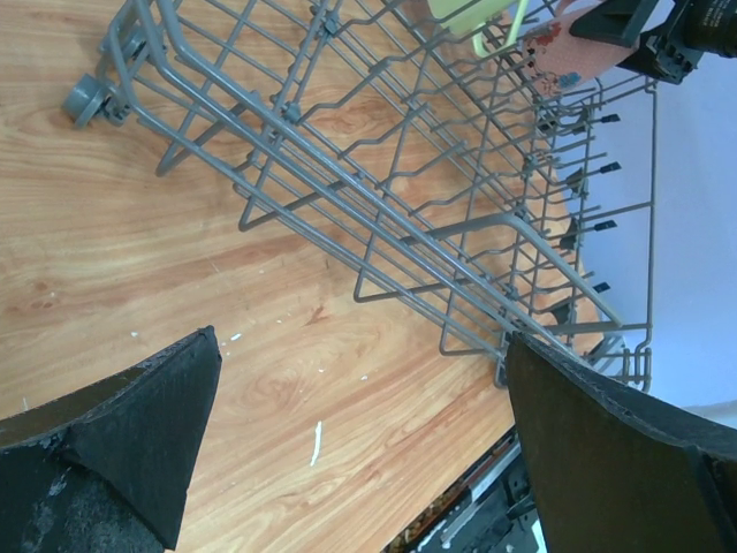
The distance from the camera to the point at 638,103 is 71 centimetres.
Of the two, the point at 379,63 and the point at 578,338, the farther is the point at 578,338.
Between the point at 8,206 and the point at 272,121, the one lying at greater depth is the point at 8,206.
From where the picture was taken, the point at 86,493 is about 8 centimetres away.
Measured from the camera, the point at 205,376 is 13 centimetres away.
